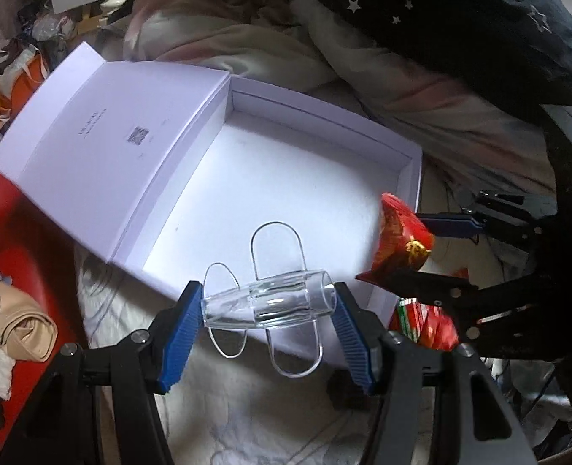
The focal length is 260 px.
d(the pale rumpled quilt seen at (360, 70), the point at (79, 197)): 331 mm
the point at (449, 52)/the pale rumpled quilt seen at (360, 70) farther from lens: the pale rumpled quilt seen at (360, 70)
depth to the point at (104, 191): 186 mm
Euclidean the point at (156, 153)–the point at (449, 52): 307 mm
more distant: the point at (413, 76) or the point at (79, 197): the point at (413, 76)
